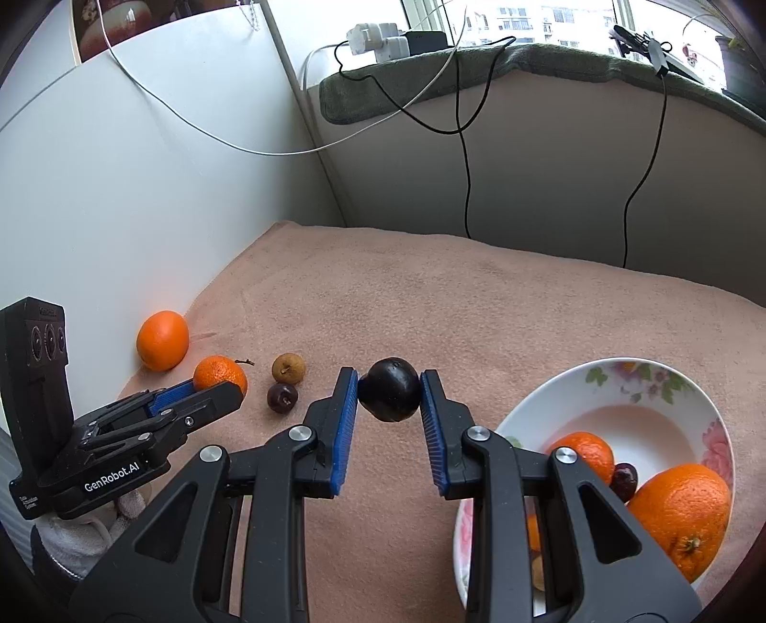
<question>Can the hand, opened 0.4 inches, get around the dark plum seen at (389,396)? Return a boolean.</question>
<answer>False</answer>
